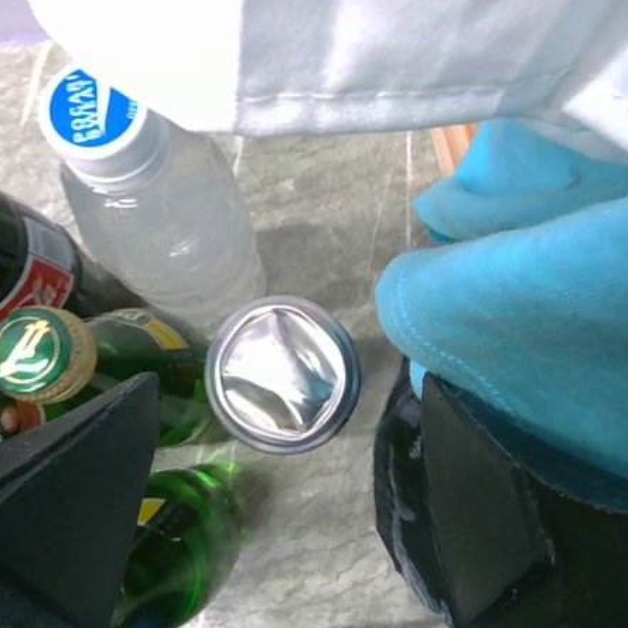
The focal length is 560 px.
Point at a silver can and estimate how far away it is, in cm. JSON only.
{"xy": [282, 368], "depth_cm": 19.4}
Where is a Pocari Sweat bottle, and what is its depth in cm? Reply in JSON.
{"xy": [159, 208], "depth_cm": 18.0}
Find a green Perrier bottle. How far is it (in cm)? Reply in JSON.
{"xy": [184, 555], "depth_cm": 21.9}
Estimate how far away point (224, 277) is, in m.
0.235
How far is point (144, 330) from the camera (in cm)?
22.1
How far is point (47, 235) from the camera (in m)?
0.221
